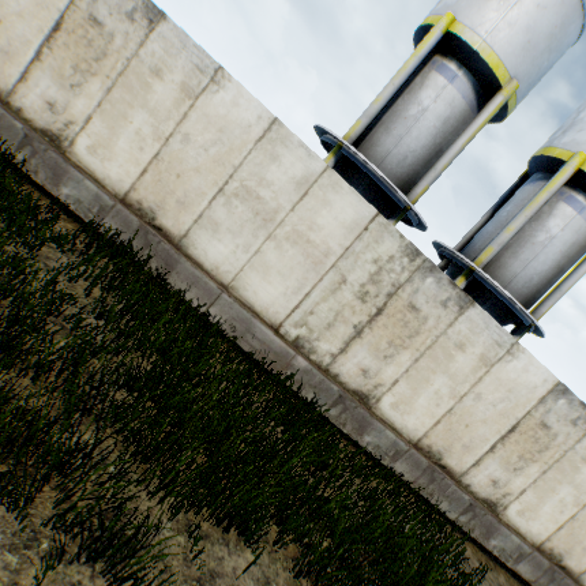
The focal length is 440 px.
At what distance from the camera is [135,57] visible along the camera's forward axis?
311 inches

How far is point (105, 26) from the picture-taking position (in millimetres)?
7870

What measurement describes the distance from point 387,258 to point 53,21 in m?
6.89

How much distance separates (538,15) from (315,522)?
47.6 feet

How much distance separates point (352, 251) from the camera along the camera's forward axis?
808 centimetres

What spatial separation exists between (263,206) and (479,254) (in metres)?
9.45

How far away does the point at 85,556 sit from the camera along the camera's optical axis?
3342 mm

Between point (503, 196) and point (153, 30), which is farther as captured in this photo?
point (503, 196)

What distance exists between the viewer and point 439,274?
8.00 metres

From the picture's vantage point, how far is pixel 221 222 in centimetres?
821

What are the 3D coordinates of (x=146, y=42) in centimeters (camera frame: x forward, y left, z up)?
(785, 241, 417)

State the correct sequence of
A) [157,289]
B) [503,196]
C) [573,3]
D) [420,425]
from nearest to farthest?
1. [157,289]
2. [420,425]
3. [573,3]
4. [503,196]

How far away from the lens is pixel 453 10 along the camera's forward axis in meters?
13.0

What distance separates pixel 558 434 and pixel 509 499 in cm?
174

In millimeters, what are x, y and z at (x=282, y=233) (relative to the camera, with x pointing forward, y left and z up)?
(8144, 153, 1069)

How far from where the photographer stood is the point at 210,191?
26.7ft

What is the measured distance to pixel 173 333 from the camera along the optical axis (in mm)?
6833

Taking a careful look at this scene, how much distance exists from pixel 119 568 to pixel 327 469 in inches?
163

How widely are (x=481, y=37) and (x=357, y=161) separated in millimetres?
4857

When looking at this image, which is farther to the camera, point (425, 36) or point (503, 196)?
point (503, 196)

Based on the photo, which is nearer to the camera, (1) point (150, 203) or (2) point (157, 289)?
(2) point (157, 289)

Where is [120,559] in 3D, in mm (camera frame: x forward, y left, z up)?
(3293, 1284, -2011)

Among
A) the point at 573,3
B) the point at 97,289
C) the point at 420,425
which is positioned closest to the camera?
the point at 97,289
